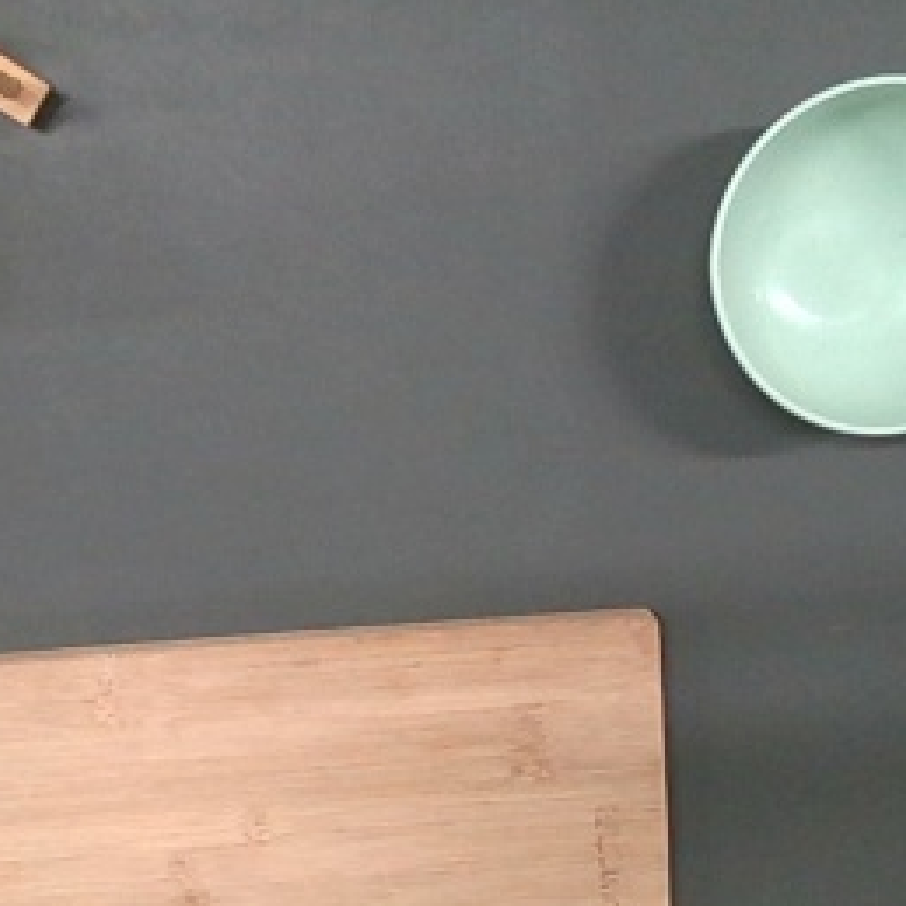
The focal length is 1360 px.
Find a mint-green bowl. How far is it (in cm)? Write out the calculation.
Position in the image: (886, 246)
Opposite edges: (886, 78), (886, 435)
Apparent size = 435 - 78 = 357 px
Physical size: about 13.7 cm
Distance = focal length * physical size / apparent size = 1360 * 13.7 / 357 = 52.2 cm
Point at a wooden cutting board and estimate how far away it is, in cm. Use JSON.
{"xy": [327, 883], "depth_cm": 60.2}
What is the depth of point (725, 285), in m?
0.538
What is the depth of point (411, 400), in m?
0.579
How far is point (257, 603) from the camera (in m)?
0.595
